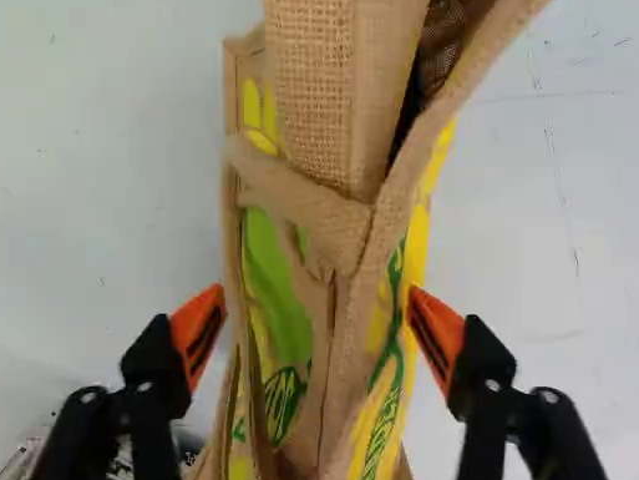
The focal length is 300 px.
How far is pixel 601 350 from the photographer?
0.441 metres

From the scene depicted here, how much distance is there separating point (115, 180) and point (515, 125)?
458 mm

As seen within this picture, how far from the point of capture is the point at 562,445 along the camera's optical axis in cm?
9.5

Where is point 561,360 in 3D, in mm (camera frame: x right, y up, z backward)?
(365, -183, -448)

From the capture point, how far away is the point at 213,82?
0.311 metres

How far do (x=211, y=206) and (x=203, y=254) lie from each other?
0.219 feet

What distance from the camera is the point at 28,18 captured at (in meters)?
0.288

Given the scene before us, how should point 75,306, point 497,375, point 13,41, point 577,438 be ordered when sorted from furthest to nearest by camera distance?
1. point 75,306
2. point 13,41
3. point 497,375
4. point 577,438

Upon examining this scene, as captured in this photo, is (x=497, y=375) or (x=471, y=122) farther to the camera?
(x=471, y=122)

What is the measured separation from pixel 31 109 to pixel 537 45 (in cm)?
54.1

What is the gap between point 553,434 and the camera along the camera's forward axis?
100 millimetres

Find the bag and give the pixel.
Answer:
(336,303)

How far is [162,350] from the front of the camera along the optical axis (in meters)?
0.127

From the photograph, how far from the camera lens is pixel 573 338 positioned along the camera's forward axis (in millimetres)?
432

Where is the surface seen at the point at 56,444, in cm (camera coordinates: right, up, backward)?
(-8.5, -6.6, -9.3)

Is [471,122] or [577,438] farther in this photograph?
[471,122]

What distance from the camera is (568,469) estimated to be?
0.089 m

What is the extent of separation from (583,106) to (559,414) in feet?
1.173
